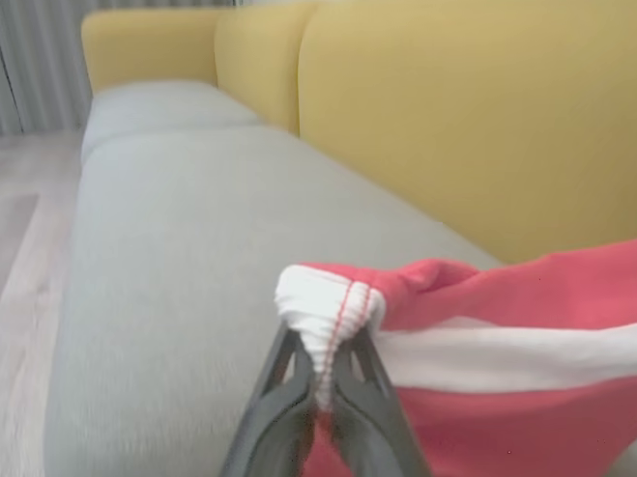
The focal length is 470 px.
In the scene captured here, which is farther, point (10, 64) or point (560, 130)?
point (10, 64)

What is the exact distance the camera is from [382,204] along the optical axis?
77.7 cm

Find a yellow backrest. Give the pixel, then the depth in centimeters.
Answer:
(571, 105), 55.2 centimeters

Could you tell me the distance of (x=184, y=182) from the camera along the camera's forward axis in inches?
33.71

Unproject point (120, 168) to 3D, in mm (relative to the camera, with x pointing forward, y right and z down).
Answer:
(998, -412, -144)

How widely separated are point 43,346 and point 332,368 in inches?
44.62

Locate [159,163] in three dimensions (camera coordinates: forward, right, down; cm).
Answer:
(98.7, -32.5, -15.2)

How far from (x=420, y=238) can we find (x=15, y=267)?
1.251m

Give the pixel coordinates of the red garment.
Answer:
(522, 434)

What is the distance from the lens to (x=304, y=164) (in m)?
0.982

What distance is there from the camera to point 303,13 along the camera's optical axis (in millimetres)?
1421

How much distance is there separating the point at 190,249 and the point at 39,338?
0.671 meters

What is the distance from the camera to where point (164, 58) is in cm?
239.4

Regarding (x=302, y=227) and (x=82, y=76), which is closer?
(x=302, y=227)

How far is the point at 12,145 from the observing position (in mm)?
2768

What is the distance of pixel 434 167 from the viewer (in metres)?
0.811

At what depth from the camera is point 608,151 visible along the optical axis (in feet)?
1.683

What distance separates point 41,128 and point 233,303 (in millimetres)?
3187

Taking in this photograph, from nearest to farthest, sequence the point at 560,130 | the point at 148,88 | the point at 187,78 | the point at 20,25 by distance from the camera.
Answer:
the point at 560,130 < the point at 148,88 < the point at 187,78 < the point at 20,25
